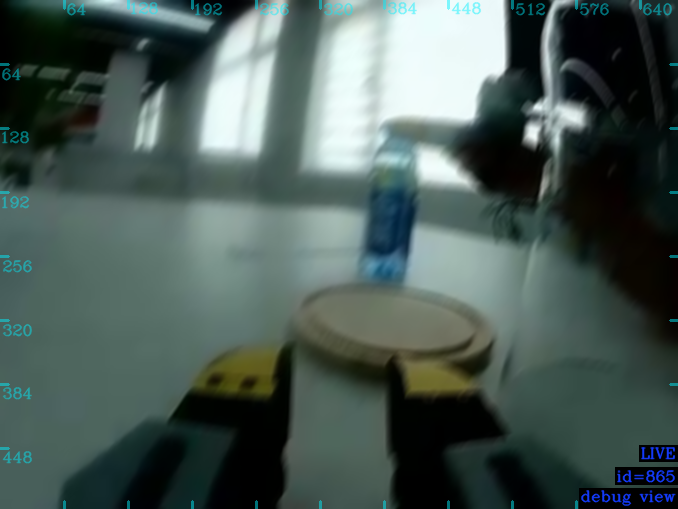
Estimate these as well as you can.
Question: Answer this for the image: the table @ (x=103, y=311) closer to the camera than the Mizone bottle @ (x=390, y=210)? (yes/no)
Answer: yes

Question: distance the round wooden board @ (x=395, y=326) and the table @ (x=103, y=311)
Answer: Roughly 241mm in a straight line.

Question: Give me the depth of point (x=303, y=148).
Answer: 2337mm.

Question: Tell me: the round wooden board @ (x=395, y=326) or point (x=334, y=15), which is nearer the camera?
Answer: That's the round wooden board @ (x=395, y=326).

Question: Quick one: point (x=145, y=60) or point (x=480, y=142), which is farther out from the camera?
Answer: Point (x=145, y=60), by depth.

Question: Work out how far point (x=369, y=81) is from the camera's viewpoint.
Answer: Depth: 1870mm.

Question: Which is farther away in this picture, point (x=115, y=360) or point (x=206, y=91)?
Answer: Point (x=206, y=91).

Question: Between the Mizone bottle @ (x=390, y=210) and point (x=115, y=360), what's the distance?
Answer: Roughly 362mm.

